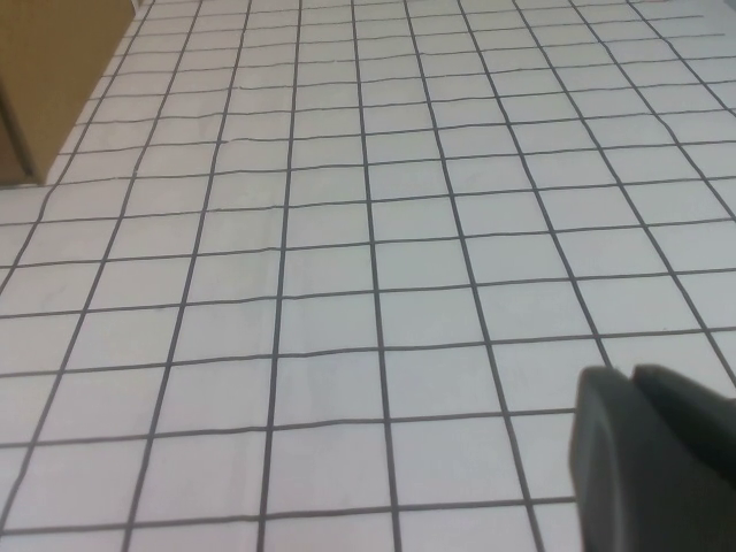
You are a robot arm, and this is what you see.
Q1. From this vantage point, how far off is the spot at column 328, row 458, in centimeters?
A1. approx. 26.5 cm

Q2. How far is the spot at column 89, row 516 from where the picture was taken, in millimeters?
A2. approx. 253 mm

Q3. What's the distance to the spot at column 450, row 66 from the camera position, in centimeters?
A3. approx. 52.7 cm

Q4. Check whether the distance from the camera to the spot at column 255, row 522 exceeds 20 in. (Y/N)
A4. N

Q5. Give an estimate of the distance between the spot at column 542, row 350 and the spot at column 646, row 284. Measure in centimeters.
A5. approx. 6.9 cm

